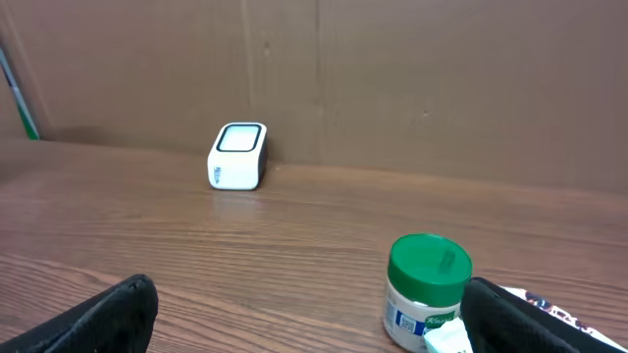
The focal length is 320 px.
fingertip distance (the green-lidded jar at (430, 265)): 0.189m
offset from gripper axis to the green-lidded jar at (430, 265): 0.095m to the right, then 0.100m down
